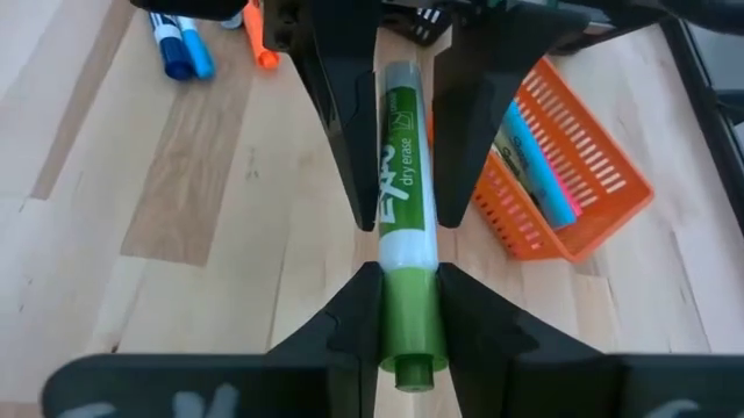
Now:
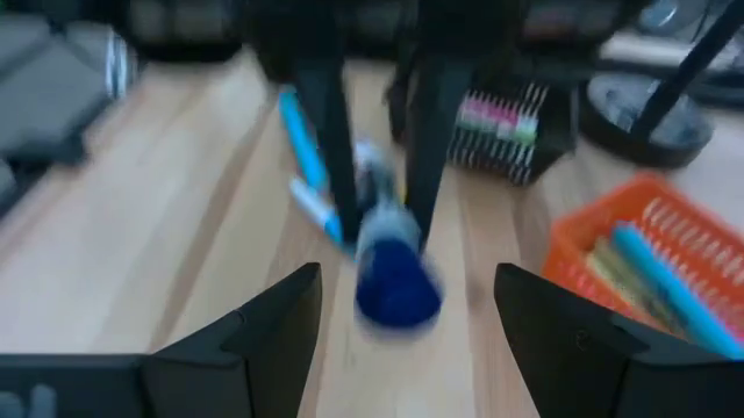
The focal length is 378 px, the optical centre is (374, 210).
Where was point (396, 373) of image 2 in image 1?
[293, 186]
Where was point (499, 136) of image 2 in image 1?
out of view
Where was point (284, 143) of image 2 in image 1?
out of view
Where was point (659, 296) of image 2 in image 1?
[514, 144]
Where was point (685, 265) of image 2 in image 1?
[542, 127]
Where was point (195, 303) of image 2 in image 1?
[98, 112]
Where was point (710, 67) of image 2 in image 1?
out of view
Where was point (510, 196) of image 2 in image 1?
[418, 55]
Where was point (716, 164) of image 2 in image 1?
[598, 55]
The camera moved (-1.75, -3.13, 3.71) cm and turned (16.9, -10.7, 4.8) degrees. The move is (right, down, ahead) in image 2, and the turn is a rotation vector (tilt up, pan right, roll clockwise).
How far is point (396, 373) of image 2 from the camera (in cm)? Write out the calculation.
Same point in image 1: (293, 186)
Lens distortion: small
With the camera's turn undone = (293, 186) rotated by (-16.9, 10.7, -4.8) degrees = (367, 303)
Shift in y = 303 - 373 = -70 px
Pixels from centre = 303 - 210 = 93 px
Depth = (focal length × move down - pixels from centre × move ahead) / shift = (378 × (-3.13) - 93 × 3.71) / (-70) = (-1183.14 - 345.03) / (-70) = -1528.17 / (-70) = 21.8 cm
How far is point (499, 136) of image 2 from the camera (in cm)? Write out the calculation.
Same point in image 1: out of view, so can't triangulate
Depth by eye ≈ 29.3 cm
